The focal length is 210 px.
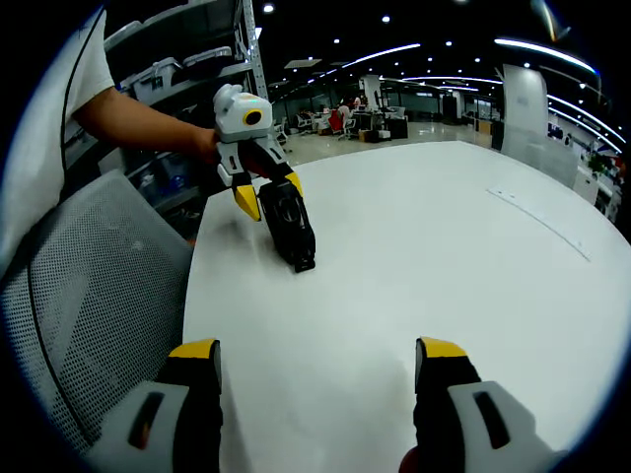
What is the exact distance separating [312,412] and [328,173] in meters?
0.481

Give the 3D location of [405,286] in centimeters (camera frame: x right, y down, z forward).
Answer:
(8.5, 4.1, 19.0)

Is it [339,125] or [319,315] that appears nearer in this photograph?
[319,315]

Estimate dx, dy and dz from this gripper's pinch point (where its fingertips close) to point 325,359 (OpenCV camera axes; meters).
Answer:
(0.001, 0.028, 0.021)

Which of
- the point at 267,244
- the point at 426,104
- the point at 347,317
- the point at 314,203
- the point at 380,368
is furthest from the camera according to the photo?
the point at 426,104

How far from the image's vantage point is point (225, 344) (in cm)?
16.5

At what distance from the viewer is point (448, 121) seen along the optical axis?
14.528ft

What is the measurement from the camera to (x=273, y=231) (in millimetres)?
234

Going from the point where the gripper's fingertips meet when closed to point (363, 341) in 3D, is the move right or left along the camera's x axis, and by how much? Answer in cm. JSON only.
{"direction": "right", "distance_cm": 3.2}

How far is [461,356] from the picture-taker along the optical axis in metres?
0.073

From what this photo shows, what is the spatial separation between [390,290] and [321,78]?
256.51 inches

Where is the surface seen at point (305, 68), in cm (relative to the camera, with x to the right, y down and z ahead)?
(-39.5, -501.8, 438.1)

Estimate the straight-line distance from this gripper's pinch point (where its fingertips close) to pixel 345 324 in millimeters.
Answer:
48

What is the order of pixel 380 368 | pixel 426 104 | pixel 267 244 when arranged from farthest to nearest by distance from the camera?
pixel 426 104 → pixel 267 244 → pixel 380 368

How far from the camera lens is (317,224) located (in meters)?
0.308

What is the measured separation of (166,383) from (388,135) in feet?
15.726

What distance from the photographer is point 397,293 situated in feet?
0.608

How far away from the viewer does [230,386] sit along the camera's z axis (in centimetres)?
13.0

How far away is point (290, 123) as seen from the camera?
530.9 centimetres

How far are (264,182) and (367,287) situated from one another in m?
0.433

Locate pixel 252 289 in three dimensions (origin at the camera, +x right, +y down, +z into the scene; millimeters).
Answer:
(-73, 50, 220)

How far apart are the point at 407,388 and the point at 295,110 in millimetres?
6416

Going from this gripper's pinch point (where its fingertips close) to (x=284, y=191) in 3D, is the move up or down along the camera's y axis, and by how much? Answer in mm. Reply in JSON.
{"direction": "up", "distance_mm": 120}

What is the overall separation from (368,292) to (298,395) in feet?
0.374

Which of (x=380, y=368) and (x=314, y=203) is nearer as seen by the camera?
(x=380, y=368)

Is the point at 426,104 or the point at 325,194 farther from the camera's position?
the point at 426,104

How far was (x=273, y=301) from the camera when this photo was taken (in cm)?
20.3
